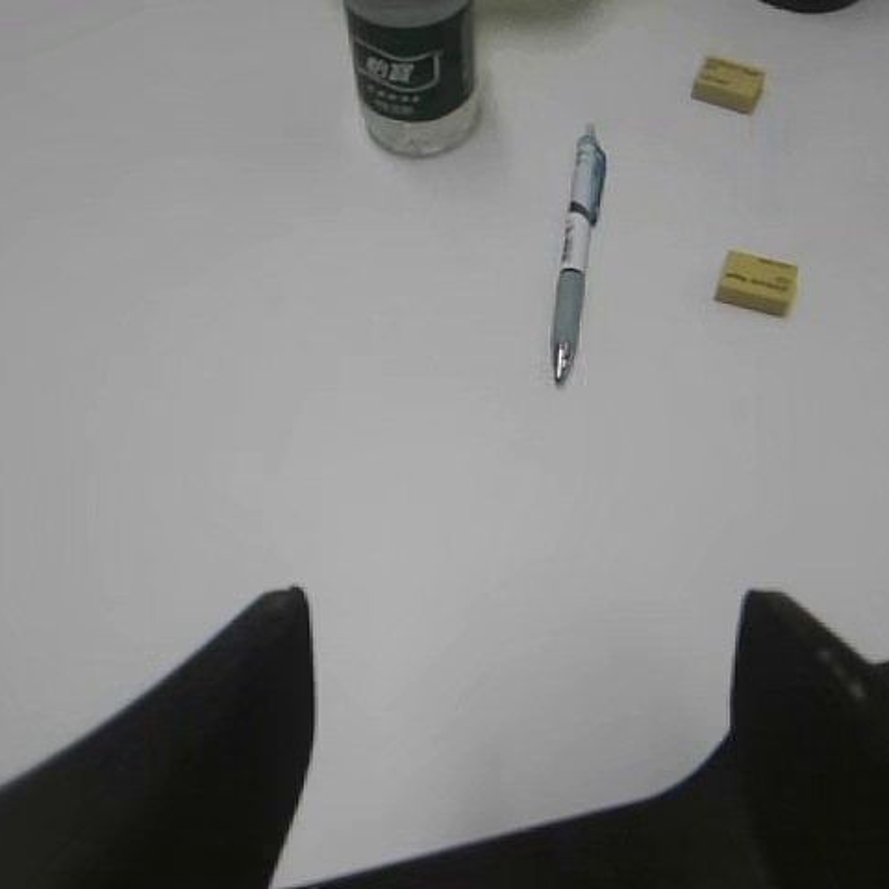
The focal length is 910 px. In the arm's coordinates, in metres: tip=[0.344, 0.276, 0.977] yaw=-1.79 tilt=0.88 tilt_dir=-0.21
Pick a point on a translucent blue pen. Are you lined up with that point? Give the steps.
Translucent blue pen: at (593, 162)
Going straight down, the gripper lands at: (510, 831)
Error right in the picture ≈ 0.038 m
Error up in the picture ≈ 0.295 m
Picture right, in the arm's axes = (cos(yaw), sin(yaw)) = (cos(-1.79), sin(-1.79)) = (-0.217, -0.976)
Picture up, in the arm's axes = (-sin(yaw), cos(yaw)) = (0.976, -0.217)
Move = error right * picture right + error up * picture up = 0.038 * (-0.217, -0.976) + 0.295 * (0.976, -0.217) = (0.280, -0.101) m
Target = tip + move = (0.344, 0.276) + (0.280, -0.101) = (0.624, 0.175) m
Distance to move = sqrt(0.280^2 + (-0.101)^2) = 0.298 m
Lined up (within 0.02 m)? 0.298 >= 0.02, so no
